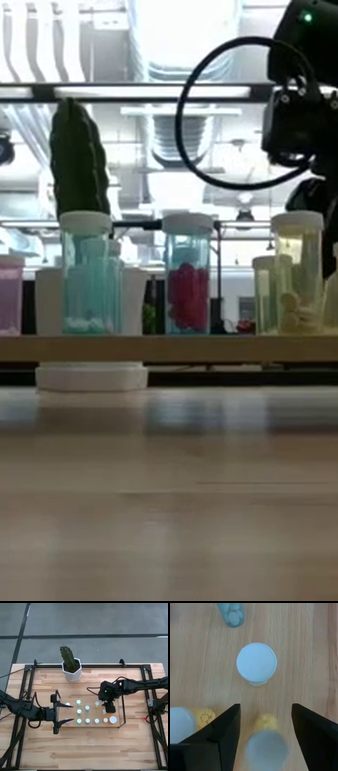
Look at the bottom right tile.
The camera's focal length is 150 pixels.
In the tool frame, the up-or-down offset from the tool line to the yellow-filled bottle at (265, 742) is 9 millimetres down.
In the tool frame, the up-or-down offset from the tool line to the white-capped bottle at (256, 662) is 36 millimetres up.
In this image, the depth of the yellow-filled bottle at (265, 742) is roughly 92 millimetres.
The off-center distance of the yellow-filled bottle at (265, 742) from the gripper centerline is 4 millimetres left.
